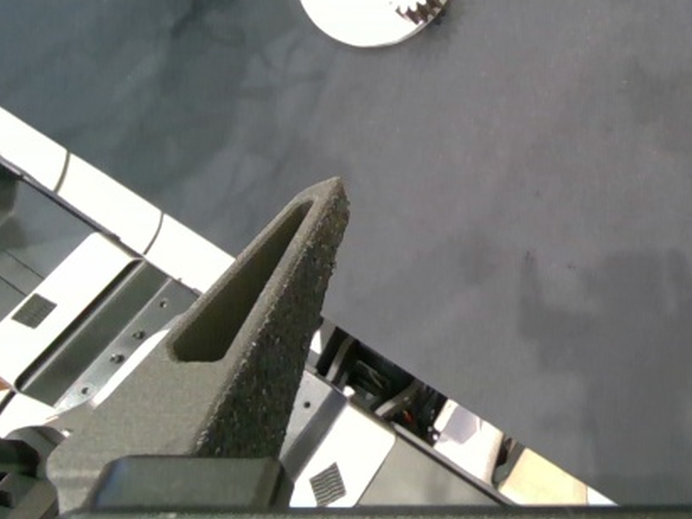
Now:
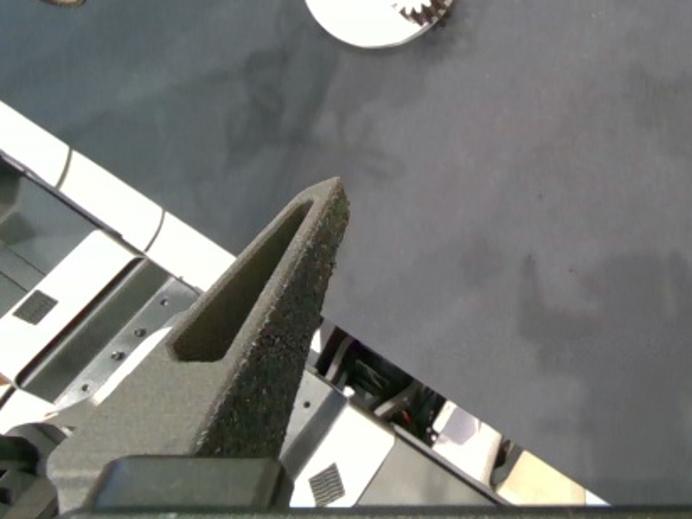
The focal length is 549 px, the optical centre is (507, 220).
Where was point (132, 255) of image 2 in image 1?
[130, 257]
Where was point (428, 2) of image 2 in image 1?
[423, 0]
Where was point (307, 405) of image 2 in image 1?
[307, 405]
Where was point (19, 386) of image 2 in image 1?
[19, 390]
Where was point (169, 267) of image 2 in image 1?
[167, 269]
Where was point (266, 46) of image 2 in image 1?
[262, 46]
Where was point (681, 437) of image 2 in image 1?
[681, 432]
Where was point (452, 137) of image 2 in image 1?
[449, 135]
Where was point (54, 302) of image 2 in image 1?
[53, 305]
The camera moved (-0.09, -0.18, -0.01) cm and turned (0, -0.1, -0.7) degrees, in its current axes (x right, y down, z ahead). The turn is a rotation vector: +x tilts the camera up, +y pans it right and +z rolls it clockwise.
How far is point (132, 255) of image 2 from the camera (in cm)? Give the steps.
Same point in image 1: (130, 257)
Lens distortion: small
Without the rotation = (130, 257) rotated by (0, 0.1, 0.7) degrees = (131, 252)
Disparity in y = 252 - 255 = -3 px, too small to triangulate
Depth ~ 51.0 cm
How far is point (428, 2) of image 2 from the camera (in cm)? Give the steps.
Same point in image 1: (423, 0)
Lens distortion: small
Without the rotation = (423, 0) rotated by (0, 0.1, 0.7) degrees = (427, -1)
Disparity in y = -1 - 2 = -3 px, too small to triangulate
Depth ~ 40.2 cm
